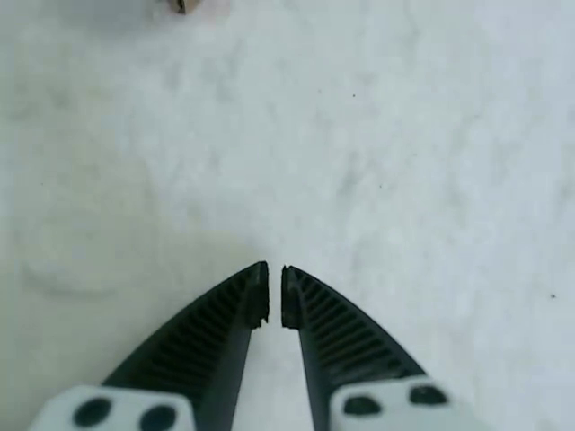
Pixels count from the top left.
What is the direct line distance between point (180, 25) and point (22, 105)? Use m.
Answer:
Around 0.062 m.
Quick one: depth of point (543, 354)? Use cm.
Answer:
Maybe 15.8 cm.
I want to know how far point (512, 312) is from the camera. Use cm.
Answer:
15.9 cm from the camera.
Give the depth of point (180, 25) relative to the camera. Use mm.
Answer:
About 153 mm.
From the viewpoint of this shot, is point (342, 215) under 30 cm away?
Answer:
yes
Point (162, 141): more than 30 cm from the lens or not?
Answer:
no
